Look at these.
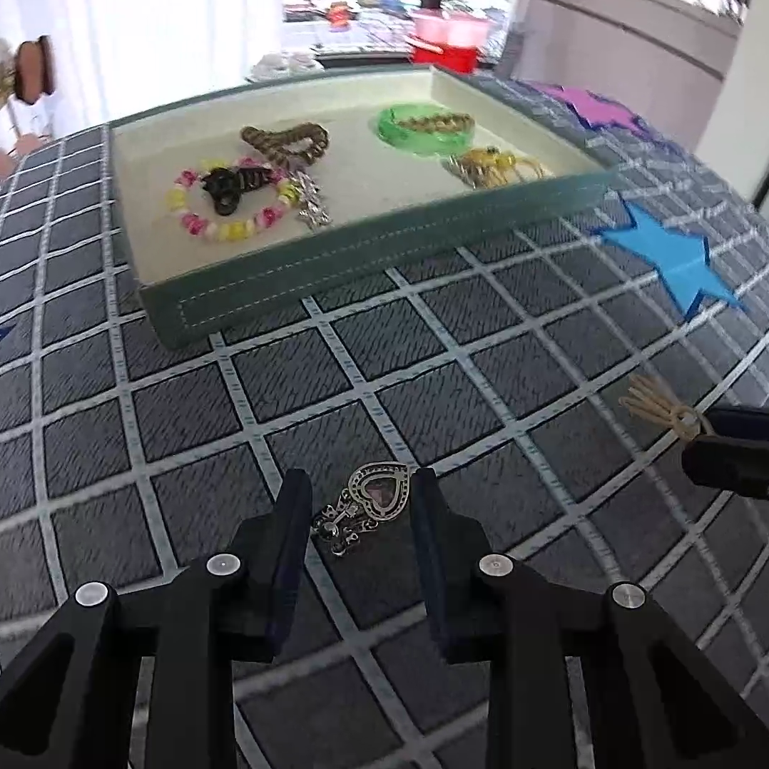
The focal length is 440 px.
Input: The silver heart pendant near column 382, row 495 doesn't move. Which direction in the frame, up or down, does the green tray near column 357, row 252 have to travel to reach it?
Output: down
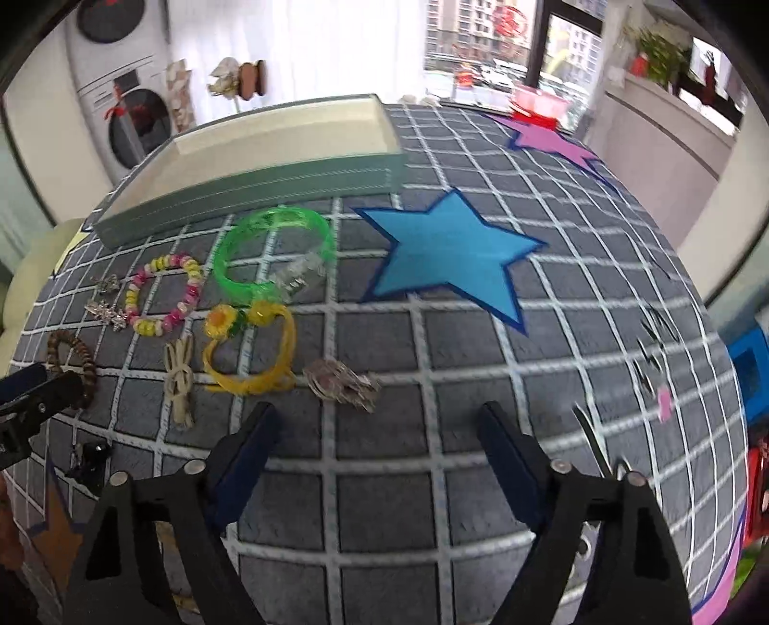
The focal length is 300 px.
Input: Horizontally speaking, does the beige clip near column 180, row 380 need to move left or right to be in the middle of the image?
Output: right
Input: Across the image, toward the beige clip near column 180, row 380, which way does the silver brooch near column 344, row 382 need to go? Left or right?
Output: left
